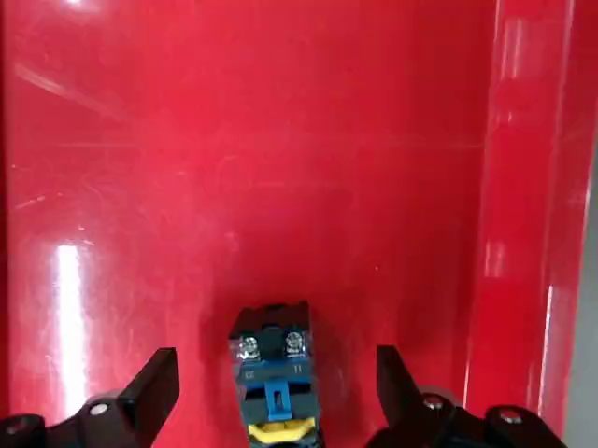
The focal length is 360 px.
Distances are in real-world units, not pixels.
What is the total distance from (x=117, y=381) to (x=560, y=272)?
0.19 meters

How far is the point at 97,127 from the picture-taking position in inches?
6.12

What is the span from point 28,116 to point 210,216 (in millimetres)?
89

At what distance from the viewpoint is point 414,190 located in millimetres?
157

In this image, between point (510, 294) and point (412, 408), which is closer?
point (412, 408)

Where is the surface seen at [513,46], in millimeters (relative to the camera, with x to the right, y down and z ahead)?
(86, -72, 144)

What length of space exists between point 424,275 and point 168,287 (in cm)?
11.4

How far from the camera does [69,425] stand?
0.307 feet

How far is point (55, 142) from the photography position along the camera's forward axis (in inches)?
6.13

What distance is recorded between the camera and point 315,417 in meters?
0.13

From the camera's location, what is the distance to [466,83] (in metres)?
0.15

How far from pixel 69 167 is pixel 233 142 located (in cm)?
7.2

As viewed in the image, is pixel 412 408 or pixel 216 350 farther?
pixel 216 350

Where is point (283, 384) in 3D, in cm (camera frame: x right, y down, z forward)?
(-0.6, 5.7, 13.0)

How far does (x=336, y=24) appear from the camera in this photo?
0.500ft

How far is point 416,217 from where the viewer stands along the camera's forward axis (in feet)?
0.52

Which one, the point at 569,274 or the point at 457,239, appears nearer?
the point at 569,274

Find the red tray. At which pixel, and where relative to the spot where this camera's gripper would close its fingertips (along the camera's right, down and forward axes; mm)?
(281, 140), offset (1, -91, 1)
